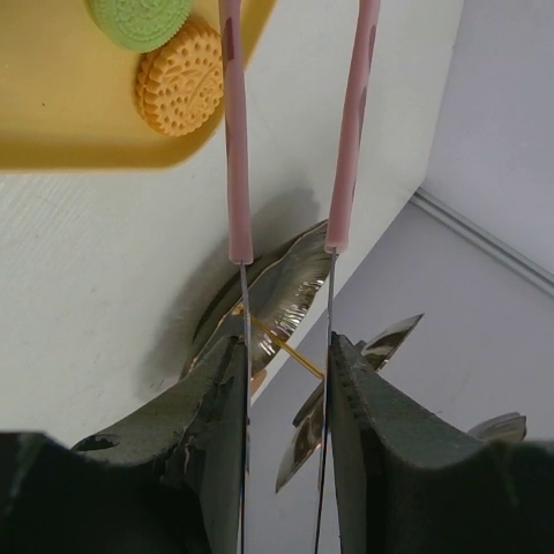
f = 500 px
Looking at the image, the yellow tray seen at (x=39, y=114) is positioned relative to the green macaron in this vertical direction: down.
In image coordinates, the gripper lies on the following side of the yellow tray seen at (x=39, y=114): right.
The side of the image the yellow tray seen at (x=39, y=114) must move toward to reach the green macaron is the right.
